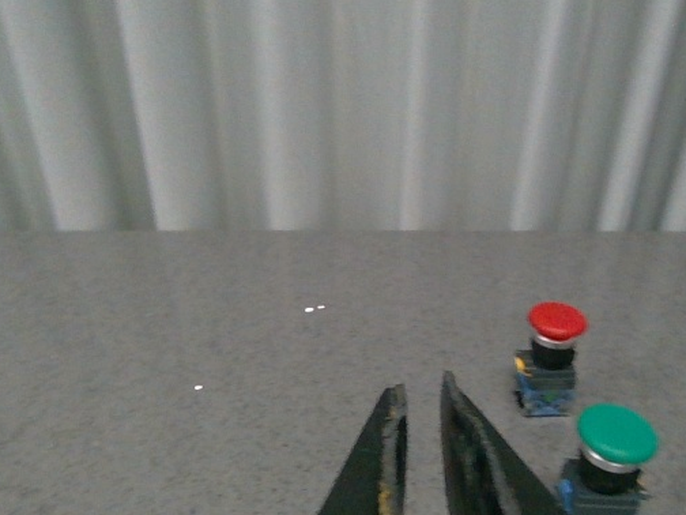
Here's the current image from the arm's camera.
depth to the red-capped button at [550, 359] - 351 millimetres
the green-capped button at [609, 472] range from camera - 258 millimetres
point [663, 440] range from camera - 349 millimetres
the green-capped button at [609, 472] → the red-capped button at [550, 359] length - 102 millimetres
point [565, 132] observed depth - 620 millimetres
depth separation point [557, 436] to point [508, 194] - 300 millimetres
